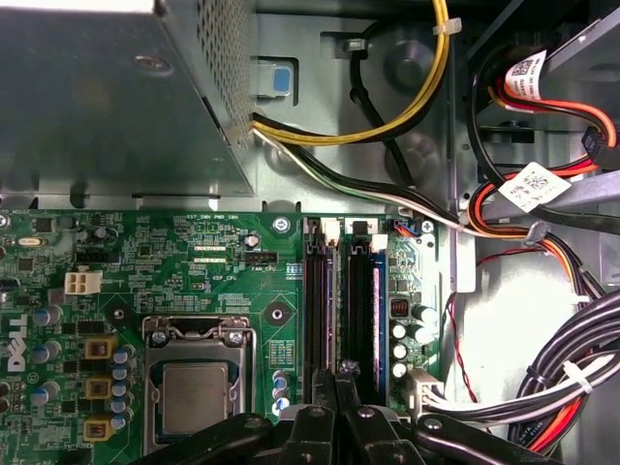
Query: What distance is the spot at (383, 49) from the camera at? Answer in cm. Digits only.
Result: 20.7
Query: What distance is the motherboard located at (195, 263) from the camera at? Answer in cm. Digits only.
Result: 18.5
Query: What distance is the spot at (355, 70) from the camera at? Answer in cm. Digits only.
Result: 20.4
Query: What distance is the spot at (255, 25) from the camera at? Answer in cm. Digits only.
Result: 19.4
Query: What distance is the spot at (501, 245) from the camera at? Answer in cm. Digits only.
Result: 20.8
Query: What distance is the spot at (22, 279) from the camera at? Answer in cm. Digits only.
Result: 18.0
